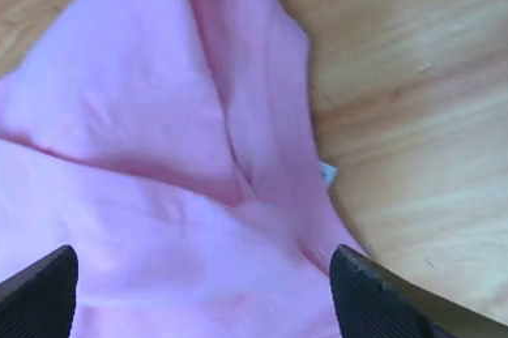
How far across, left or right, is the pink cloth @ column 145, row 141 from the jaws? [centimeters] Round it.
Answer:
3 cm left
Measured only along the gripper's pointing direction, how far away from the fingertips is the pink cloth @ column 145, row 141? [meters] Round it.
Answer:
0.10 m
